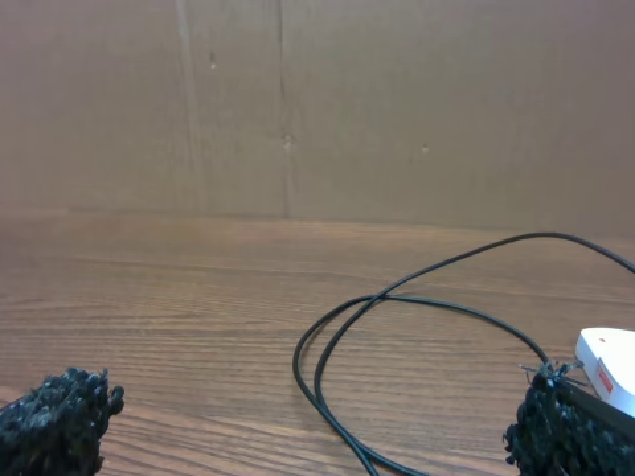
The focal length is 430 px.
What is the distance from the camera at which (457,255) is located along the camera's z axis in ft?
1.750

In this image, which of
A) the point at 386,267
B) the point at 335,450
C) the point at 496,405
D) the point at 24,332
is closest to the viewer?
the point at 335,450

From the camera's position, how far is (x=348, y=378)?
34.9 centimetres

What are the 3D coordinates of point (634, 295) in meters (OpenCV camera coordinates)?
(0.330, 0.060, 0.442)

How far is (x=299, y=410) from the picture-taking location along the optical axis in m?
0.323

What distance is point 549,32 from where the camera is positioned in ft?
1.628

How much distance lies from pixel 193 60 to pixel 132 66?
94 mm

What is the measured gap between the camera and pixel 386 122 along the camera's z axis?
0.573 metres

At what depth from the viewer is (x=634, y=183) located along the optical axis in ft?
1.790

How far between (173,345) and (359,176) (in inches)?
13.52

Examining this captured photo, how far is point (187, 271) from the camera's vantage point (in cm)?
51.6

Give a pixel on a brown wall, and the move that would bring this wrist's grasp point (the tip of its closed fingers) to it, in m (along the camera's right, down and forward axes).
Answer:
(295, 107), offset (-0.030, -0.213, 0.494)

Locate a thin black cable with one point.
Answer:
(433,302)

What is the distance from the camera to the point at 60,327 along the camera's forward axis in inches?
16.71

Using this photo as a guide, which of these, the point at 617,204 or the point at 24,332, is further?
the point at 617,204

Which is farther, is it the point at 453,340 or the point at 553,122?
the point at 553,122

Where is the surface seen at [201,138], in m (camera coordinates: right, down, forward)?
(-0.171, -0.147, 0.632)

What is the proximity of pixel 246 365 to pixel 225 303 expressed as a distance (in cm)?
10.2

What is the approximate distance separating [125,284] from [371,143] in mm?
360
